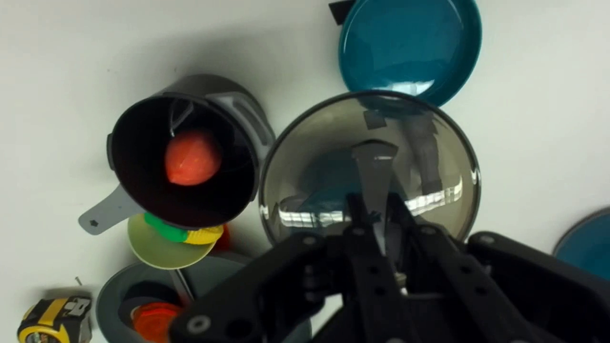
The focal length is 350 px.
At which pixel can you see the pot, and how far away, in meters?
(190,209), 0.304 meters

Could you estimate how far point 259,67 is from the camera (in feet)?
1.03

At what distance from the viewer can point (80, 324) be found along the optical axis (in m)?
0.41

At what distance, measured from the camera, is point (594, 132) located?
0.34 meters

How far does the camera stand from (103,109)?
33.4 cm

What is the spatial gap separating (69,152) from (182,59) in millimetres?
159

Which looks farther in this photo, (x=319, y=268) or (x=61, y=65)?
(x=61, y=65)

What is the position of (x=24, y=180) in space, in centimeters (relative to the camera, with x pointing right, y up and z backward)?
(-30.0, -0.8, -37.2)

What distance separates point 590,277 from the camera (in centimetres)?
10.2

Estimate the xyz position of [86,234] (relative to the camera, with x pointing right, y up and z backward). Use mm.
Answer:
(-255, -73, -408)

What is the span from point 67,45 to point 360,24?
254 millimetres

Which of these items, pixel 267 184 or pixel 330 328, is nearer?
pixel 330 328

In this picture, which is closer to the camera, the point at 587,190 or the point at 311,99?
the point at 311,99

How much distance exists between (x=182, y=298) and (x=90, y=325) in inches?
5.66

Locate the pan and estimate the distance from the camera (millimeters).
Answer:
(410, 43), 299 millimeters

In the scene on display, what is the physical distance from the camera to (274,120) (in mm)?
339

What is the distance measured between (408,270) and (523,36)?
0.884 feet

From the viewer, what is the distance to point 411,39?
0.30m

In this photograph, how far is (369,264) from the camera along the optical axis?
0.330 ft
